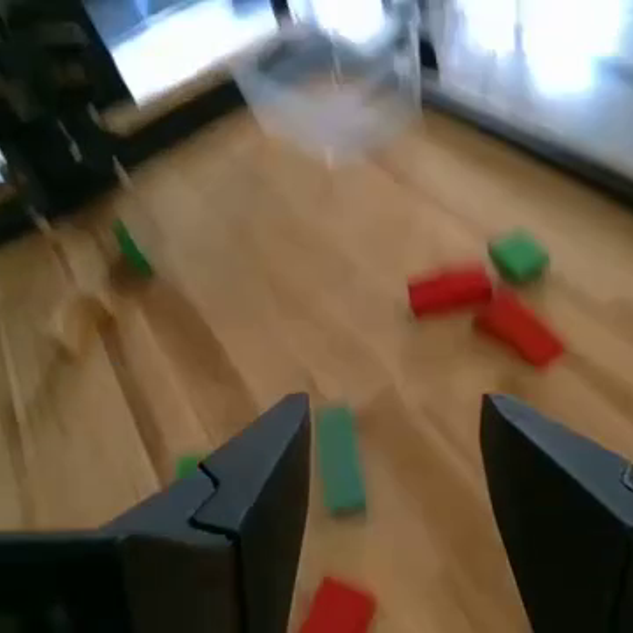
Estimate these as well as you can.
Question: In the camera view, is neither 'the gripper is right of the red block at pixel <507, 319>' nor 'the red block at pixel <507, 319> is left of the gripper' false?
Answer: No

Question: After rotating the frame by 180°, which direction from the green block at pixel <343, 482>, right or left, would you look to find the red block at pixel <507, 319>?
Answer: Left

